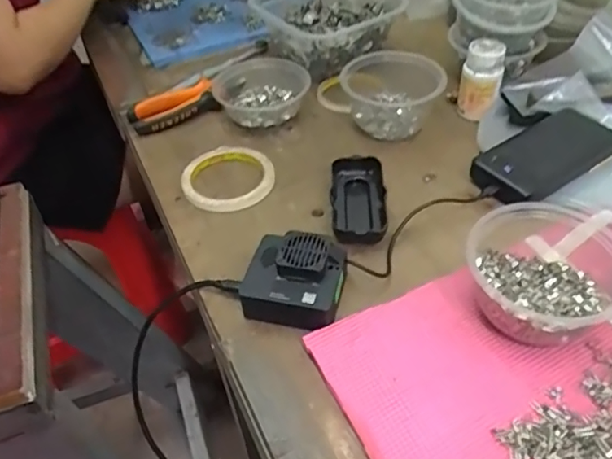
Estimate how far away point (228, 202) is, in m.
0.58
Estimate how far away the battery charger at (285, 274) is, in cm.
46.4
